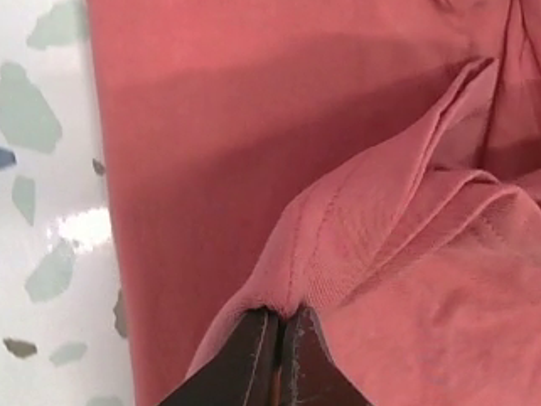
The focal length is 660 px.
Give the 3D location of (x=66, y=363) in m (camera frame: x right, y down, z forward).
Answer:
(-0.067, 0.053, 0.221)

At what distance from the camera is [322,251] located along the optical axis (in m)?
0.154

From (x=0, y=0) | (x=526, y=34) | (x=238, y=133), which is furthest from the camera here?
(x=526, y=34)

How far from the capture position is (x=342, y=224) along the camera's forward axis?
0.160 meters

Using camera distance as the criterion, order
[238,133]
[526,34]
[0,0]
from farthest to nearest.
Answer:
[526,34], [238,133], [0,0]

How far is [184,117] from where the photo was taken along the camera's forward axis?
0.655 ft

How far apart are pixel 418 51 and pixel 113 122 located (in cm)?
10.1

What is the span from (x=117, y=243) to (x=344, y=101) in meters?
0.085

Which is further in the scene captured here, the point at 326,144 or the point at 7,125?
the point at 326,144

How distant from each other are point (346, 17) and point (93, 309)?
124 millimetres

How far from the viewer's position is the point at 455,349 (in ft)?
0.814

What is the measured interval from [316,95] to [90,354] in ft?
0.373

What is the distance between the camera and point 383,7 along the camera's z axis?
8.18 inches

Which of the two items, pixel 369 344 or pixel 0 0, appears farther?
pixel 369 344

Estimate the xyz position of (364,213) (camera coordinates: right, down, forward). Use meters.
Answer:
(0.024, 0.003, 0.163)

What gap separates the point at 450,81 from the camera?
0.729 feet

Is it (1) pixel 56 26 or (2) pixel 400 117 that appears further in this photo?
(2) pixel 400 117

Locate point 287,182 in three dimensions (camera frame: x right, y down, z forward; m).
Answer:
(0.006, -0.007, 0.215)

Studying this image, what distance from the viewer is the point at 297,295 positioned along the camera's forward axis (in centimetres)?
14.2

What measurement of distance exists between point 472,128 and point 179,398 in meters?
0.170

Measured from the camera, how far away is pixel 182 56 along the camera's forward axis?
19.4 cm

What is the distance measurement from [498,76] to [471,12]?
26mm

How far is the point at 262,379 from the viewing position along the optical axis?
0.322 feet
